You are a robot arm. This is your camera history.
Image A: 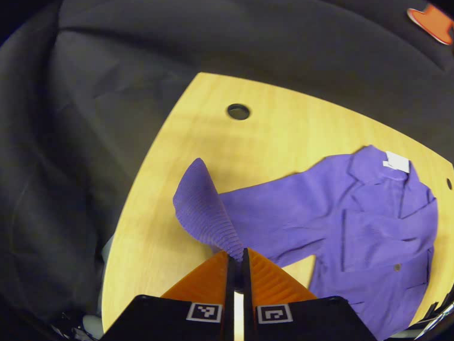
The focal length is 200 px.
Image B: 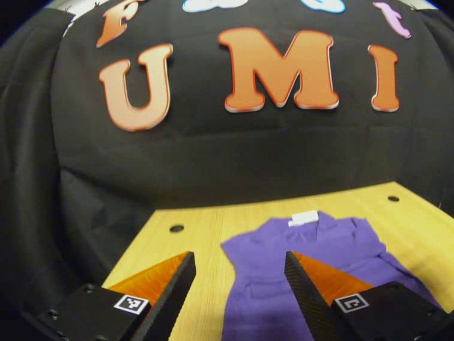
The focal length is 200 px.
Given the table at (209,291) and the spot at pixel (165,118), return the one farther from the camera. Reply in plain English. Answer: Of the table at (209,291) and the spot at pixel (165,118), the more remote from the camera is the spot at pixel (165,118).
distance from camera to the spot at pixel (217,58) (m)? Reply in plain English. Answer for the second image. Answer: As far as I can tell, the spot at pixel (217,58) is 0.520 m from the camera.
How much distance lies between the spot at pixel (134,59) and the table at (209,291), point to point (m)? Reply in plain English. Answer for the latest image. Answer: Measured point to point, the spot at pixel (134,59) and the table at (209,291) are 0.871 m apart.
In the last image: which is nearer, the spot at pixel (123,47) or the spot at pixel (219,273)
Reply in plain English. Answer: Of the spot at pixel (123,47) and the spot at pixel (219,273), nearest the camera position is the spot at pixel (219,273).
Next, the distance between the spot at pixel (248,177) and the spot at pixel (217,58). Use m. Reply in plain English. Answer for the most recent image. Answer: The distance separating the spot at pixel (248,177) and the spot at pixel (217,58) is roughly 0.489 m.
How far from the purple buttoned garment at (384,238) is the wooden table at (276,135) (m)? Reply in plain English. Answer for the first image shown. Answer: Between the wooden table at (276,135) and the purple buttoned garment at (384,238), the distance is 0.364 m.
